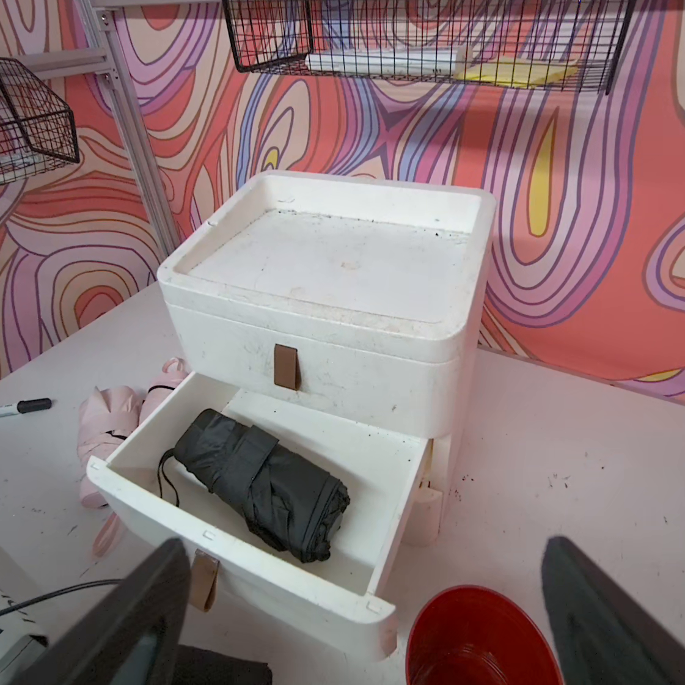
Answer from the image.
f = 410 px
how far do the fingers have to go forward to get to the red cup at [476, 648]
129 millimeters.
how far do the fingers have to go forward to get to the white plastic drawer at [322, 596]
95 millimeters.
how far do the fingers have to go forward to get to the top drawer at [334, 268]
307 millimeters.
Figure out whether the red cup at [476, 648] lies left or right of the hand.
Right.
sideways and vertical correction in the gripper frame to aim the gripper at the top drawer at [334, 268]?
36 millimeters to the left, then 41 millimeters down.
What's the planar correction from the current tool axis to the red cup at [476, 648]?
87 millimeters to the right, then 283 millimeters down.
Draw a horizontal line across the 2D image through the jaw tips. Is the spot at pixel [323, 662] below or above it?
Below.
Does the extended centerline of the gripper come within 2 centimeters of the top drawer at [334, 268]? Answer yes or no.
No.
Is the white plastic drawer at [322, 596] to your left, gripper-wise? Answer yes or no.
Yes.
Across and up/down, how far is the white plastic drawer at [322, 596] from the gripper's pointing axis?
30 millimeters to the left, then 166 millimeters down.
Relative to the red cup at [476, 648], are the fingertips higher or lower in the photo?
Higher.
